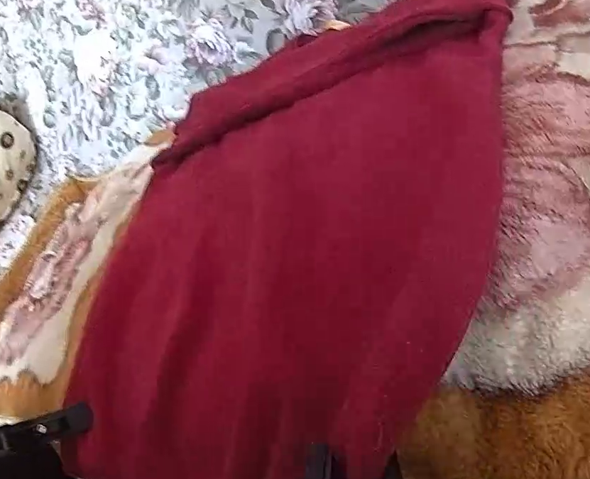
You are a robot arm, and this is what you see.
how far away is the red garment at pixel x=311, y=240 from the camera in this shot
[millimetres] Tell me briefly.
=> 211 millimeters, roughly.
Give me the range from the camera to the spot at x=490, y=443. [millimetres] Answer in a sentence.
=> The depth is 115 millimeters.
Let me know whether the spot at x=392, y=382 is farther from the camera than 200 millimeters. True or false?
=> False.
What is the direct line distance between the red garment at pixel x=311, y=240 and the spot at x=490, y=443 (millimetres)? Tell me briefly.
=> Looks like 126 millimeters.
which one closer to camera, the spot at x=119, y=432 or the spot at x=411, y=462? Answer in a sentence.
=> The spot at x=411, y=462 is closest.
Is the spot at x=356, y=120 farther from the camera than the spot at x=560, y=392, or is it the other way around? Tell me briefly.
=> The spot at x=356, y=120.
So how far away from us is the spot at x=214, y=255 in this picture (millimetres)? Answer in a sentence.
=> That's 263 millimeters.
